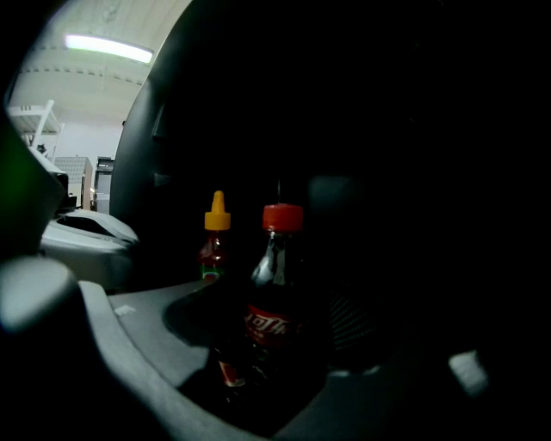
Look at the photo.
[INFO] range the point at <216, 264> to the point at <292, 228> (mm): 102
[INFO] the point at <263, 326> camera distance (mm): 66
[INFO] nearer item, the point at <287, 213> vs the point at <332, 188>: point at <287, 213>
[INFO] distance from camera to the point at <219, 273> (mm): 126
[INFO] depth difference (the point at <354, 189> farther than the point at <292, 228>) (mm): 159
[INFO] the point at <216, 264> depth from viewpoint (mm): 128
